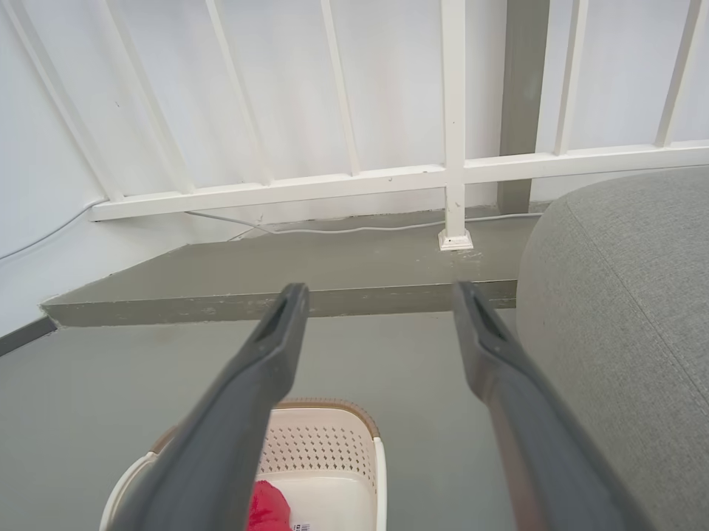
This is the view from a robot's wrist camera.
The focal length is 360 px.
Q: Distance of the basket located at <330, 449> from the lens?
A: 0.50 m
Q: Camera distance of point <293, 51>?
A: 0.86 m
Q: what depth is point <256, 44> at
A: 0.86 m
